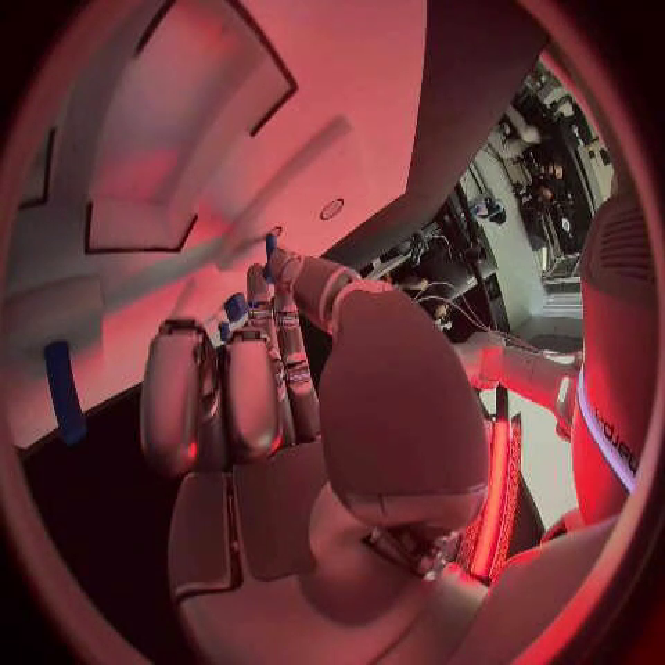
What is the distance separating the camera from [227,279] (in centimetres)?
14.1

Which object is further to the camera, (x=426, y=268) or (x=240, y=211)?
(x=426, y=268)

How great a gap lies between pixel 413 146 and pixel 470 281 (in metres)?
1.444

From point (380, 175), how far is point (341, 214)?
0.153ft

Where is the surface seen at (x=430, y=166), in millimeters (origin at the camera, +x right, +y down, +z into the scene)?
(121, -157, 170)

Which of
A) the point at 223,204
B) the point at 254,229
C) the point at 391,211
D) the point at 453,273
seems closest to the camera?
the point at 223,204

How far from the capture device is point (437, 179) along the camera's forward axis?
8.52 inches

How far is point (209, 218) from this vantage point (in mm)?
77

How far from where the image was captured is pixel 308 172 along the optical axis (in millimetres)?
92

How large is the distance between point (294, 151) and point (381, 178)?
0.104 m

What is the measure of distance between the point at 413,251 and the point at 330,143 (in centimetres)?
140.4

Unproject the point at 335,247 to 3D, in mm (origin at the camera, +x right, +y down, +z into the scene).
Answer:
(11, -97, 259)

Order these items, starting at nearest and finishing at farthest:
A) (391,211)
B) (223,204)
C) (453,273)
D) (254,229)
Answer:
1. (223,204)
2. (254,229)
3. (391,211)
4. (453,273)

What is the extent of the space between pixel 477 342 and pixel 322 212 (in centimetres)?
47.9

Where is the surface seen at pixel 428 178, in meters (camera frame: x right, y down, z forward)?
(0.135, -0.166, 0.198)

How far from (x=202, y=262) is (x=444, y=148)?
0.802 ft

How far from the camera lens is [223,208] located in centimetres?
7.8

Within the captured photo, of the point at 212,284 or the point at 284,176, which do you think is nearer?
the point at 284,176

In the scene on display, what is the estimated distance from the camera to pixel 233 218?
0.089 metres

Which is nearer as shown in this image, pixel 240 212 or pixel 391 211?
pixel 240 212

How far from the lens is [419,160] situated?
5.72 inches

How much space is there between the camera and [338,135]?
0.079m

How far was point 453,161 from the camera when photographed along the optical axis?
179mm
